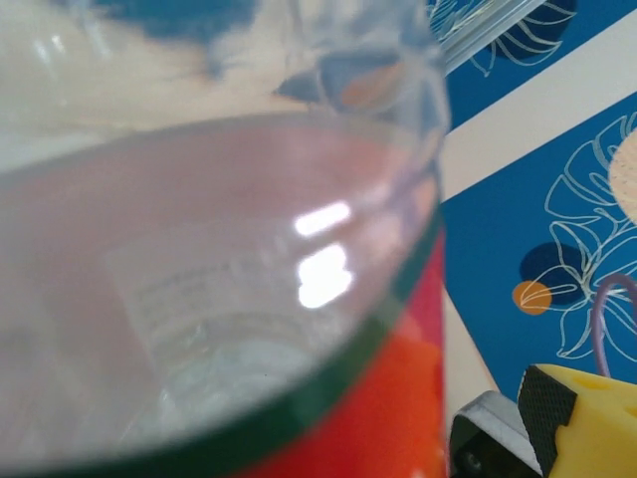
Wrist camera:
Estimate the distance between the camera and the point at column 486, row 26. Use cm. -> 68.7cm
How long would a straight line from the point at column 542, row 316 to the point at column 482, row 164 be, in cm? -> 29.2cm
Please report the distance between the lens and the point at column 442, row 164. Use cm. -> 76.3cm
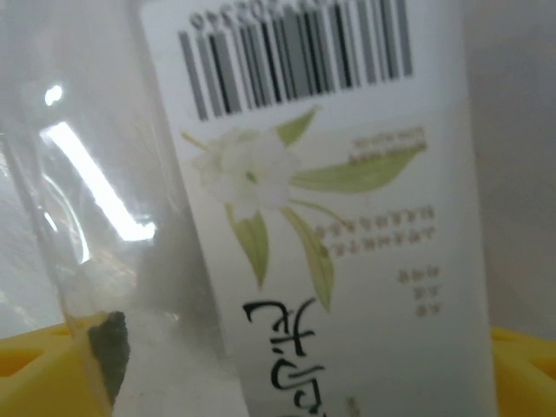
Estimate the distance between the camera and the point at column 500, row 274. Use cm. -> 9.2cm
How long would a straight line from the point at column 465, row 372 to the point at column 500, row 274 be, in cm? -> 5.1cm
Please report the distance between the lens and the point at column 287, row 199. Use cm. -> 5.0cm
